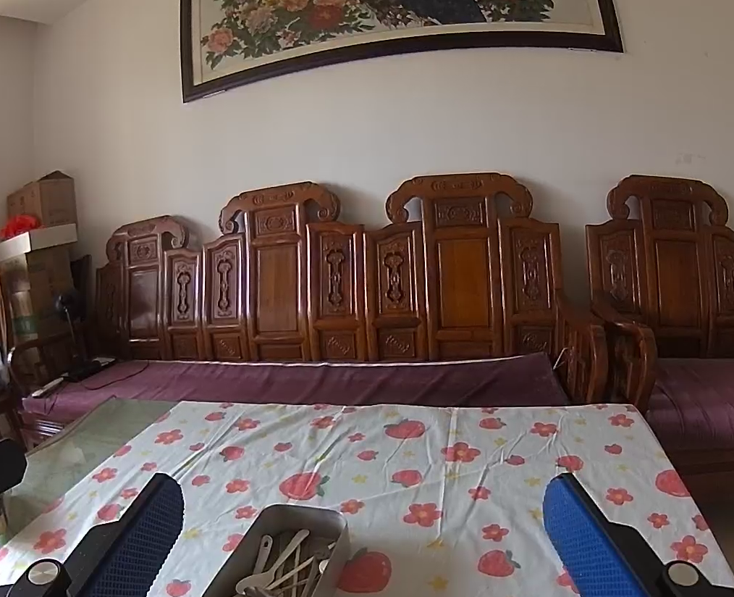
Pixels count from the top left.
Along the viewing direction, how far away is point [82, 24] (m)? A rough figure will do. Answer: 1.84
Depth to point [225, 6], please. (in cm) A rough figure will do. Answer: 162
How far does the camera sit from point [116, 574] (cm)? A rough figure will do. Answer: 7
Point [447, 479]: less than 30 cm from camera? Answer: No
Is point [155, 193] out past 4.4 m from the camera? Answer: No
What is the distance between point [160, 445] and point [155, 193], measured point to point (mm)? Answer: 1434
